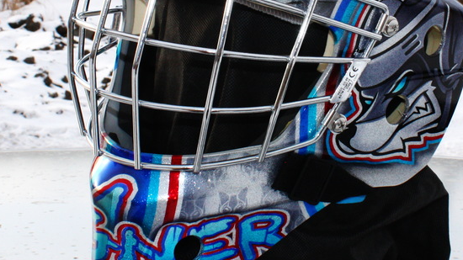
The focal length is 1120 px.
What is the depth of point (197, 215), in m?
0.693
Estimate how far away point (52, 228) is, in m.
0.920
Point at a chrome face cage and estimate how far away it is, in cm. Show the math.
Location: (114, 30)
Opposite edges: (68, 35), (366, 58)
Size in pixels = sqrt((366 - 68)^2 + (58 - 35)^2) = 299 px
True size: about 18.5 cm
Distance = focal length * true size / size in pixels = 1120 * 18.5 / 299 = 69.3 cm
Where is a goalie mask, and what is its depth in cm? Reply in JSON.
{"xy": [254, 55], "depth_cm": 65.2}
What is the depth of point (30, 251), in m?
0.866
